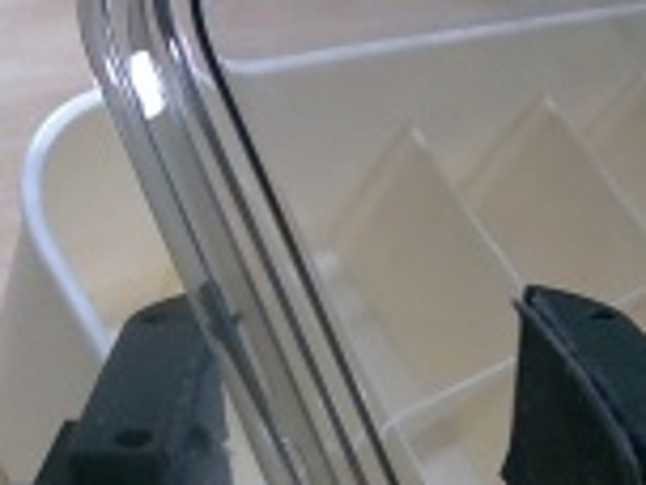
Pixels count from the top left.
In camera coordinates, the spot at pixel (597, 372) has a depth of 83 millimetres.
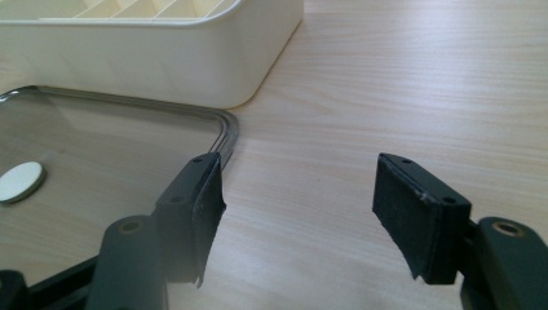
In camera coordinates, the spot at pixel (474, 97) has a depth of 198 millimetres.
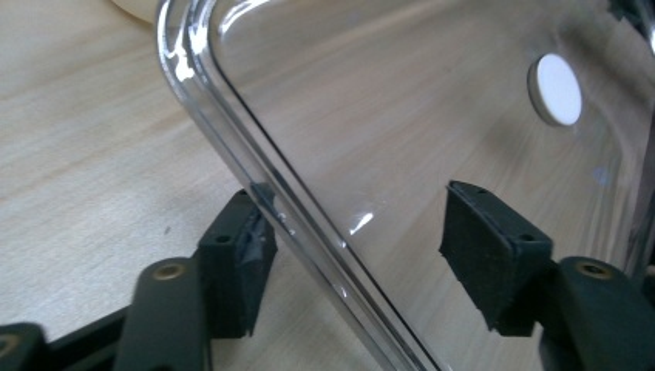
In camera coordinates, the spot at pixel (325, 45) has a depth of 163 millimetres.
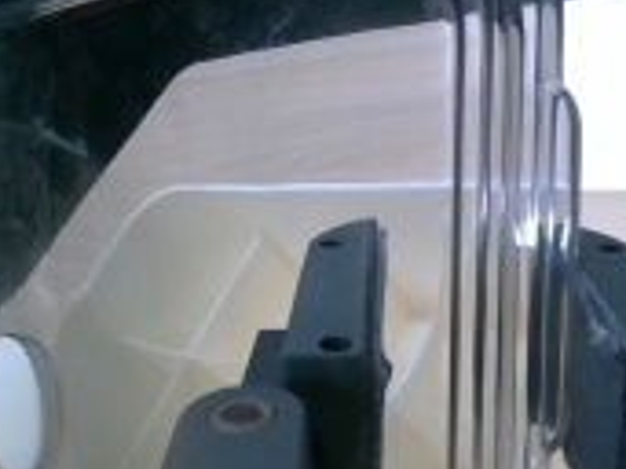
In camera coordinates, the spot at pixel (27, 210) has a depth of 246 millimetres.
